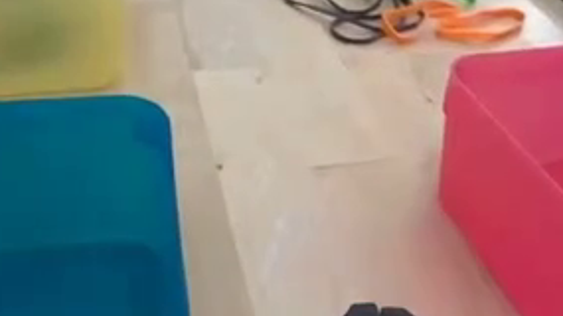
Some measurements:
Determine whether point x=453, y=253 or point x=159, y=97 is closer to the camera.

Point x=453, y=253.

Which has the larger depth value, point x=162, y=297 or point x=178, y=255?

Point x=162, y=297.

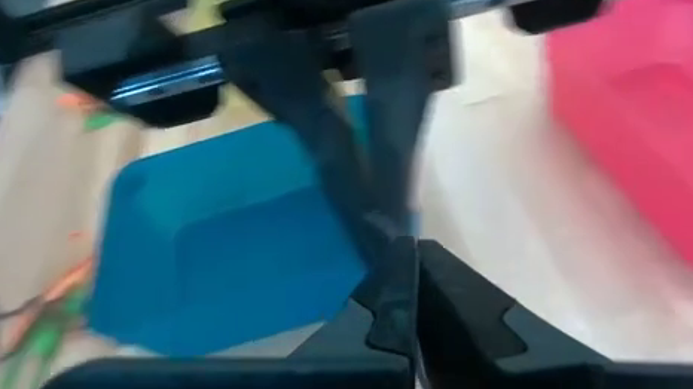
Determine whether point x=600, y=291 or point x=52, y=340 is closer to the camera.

Point x=600, y=291.

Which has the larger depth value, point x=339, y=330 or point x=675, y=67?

Point x=675, y=67.

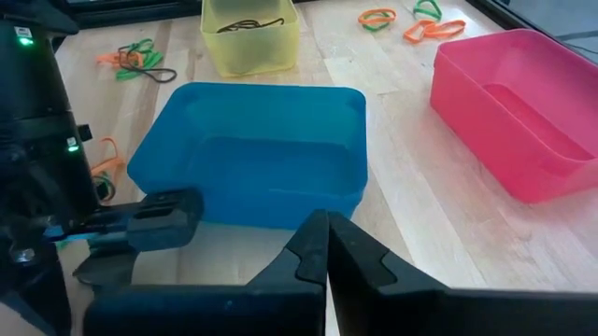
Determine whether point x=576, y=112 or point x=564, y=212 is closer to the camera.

Point x=564, y=212.

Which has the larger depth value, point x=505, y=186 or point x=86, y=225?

Point x=505, y=186.

